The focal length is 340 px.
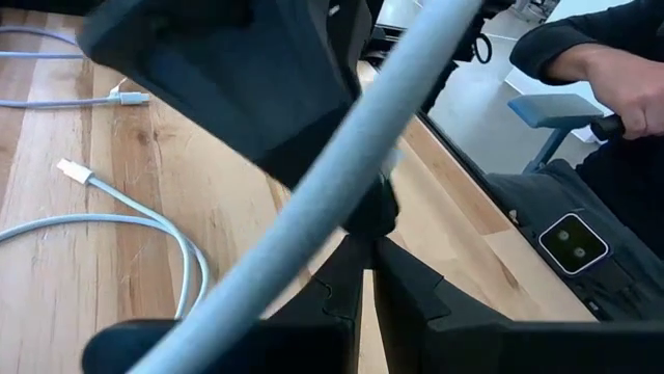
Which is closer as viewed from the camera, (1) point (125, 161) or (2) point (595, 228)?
(1) point (125, 161)

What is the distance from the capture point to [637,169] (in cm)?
57.9

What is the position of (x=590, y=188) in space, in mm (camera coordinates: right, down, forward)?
(507, -2, 658)

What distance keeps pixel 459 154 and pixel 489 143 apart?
6.241ft

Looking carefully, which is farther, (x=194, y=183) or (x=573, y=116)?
(x=573, y=116)

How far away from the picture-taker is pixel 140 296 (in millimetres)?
192

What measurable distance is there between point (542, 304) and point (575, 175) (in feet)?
1.77

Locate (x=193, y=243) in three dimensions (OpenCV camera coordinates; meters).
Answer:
(-0.095, 0.036, 0.226)

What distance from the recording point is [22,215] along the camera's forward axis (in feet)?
0.67

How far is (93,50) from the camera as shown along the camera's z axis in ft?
0.22

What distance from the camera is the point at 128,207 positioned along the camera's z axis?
0.23 meters

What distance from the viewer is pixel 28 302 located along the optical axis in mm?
174

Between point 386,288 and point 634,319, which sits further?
point 634,319

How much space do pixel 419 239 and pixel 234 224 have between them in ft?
0.50

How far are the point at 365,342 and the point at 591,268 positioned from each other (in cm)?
21.5

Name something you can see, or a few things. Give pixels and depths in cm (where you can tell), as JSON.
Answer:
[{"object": "white cable", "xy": [342, 197]}, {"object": "small white connector", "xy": [71, 169], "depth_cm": 23.7}]

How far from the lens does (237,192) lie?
268 millimetres

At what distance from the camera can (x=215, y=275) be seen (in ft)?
0.70
